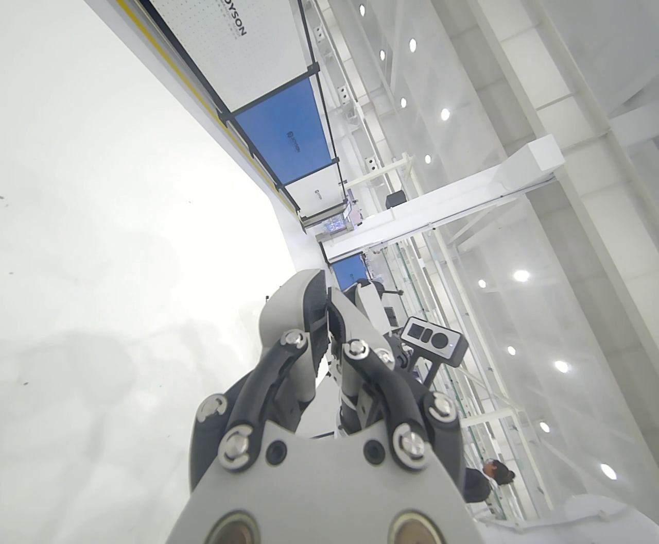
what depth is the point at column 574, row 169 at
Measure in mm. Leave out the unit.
2629
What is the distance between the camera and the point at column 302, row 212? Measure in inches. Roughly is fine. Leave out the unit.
121
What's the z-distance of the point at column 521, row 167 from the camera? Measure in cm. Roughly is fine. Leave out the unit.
283
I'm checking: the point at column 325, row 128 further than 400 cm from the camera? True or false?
false
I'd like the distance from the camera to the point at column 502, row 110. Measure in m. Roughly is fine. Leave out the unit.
3.15
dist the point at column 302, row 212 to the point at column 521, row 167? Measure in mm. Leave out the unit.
2769
